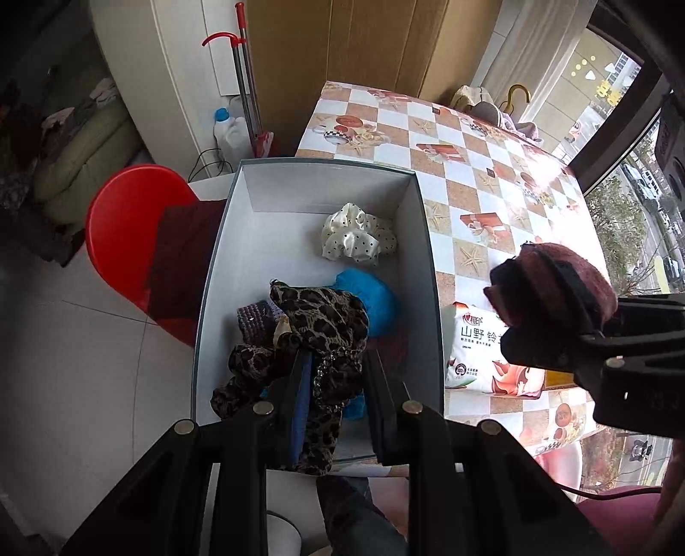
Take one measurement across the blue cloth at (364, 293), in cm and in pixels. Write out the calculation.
Physical span: about 7.7 cm
Edges: (346, 269), (391, 329)
Span in pixels = sqrt((391 - 346)^2 + (329 - 269)^2) = 75 px
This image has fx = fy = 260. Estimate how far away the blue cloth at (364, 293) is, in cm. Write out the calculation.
Depth = focal length * physical span / span in pixels = 260 * 7.7 / 75 = 26.7 cm
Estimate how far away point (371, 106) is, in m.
0.46
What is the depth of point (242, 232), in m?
0.30
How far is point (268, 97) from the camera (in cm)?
79.2
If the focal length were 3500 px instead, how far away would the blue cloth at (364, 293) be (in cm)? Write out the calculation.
Depth = focal length * physical span / span in pixels = 3500 * 7.7 / 75 = 359.3 cm
